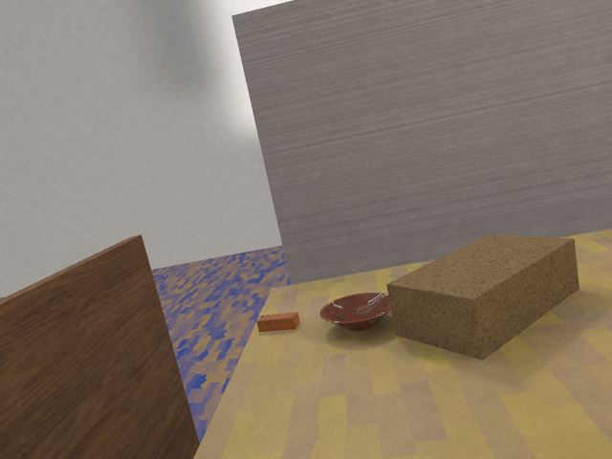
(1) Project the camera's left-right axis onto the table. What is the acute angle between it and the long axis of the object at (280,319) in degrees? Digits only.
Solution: 17
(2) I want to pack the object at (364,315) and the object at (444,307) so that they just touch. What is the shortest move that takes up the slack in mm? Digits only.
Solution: 12
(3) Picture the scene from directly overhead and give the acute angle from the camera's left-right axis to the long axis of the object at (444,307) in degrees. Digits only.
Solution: 37
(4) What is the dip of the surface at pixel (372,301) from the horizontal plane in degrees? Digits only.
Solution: 39
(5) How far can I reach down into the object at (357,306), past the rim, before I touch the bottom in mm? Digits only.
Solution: 21
